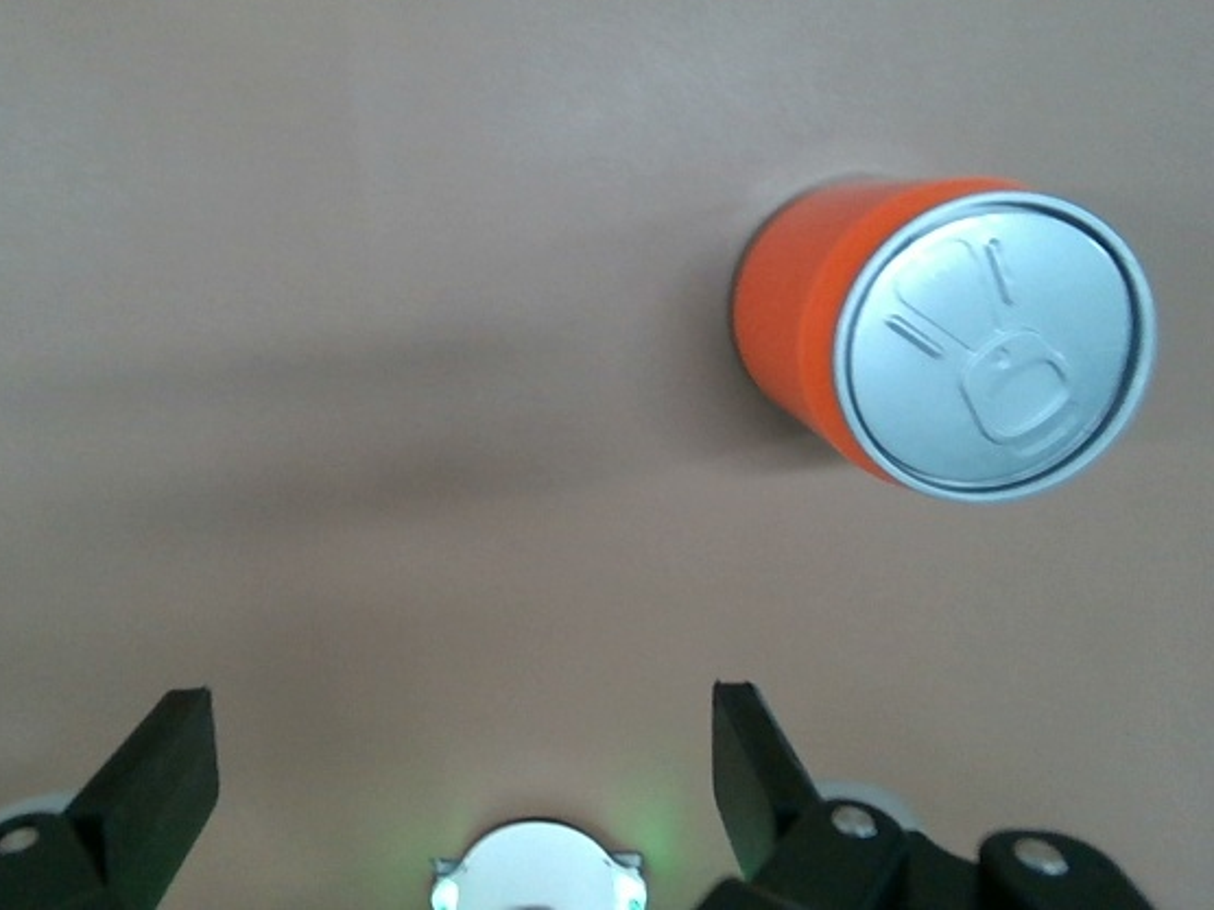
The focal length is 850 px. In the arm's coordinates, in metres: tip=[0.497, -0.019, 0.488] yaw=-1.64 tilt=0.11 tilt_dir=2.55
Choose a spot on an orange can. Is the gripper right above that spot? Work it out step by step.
Orange can: at (955, 330)
Spot straight below the gripper: (534, 336)
Offset right in the image ≈ 0.219 m
Offset up in the image ≈ 0.031 m
Image right, in the arm's axes = (cos(yaw), sin(yaw)) = (cos(-1.64), sin(-1.64)) = (-0.069, -0.998)
Image up, in the arm's axes = (-sin(yaw), cos(yaw)) = (0.998, -0.069)
Move = offset right * image right + offset up * image up = 0.219 * (-0.069, -0.998) + 0.031 * (0.998, -0.069) = (0.016, -0.221) m
New position = tip + move = (0.497, -0.019) + (0.016, -0.221) = (0.513, -0.240) m
Length of the move = sqrt(0.016^2 + (-0.221)^2) = 0.222 m
Lined up (within 0.02 m)? 0.222 >= 0.02, so no
